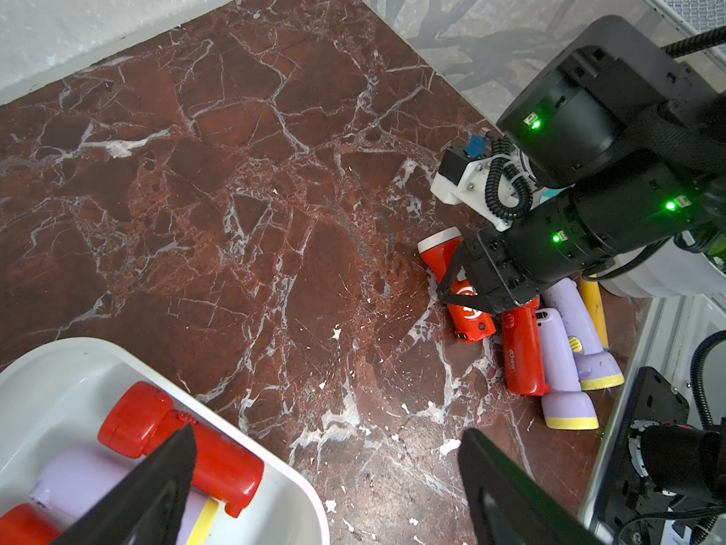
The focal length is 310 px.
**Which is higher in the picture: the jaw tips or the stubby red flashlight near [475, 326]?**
the stubby red flashlight near [475, 326]

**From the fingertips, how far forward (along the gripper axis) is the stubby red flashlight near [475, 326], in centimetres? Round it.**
approximately 21 cm

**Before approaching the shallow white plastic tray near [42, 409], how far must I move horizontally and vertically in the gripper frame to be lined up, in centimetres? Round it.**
left: 22 cm / down: 11 cm

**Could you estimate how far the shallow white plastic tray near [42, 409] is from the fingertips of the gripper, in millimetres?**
approximately 267 mm

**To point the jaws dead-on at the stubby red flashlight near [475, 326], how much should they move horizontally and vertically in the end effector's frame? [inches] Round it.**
right: 6 in / down: 4 in

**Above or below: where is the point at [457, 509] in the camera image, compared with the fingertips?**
below

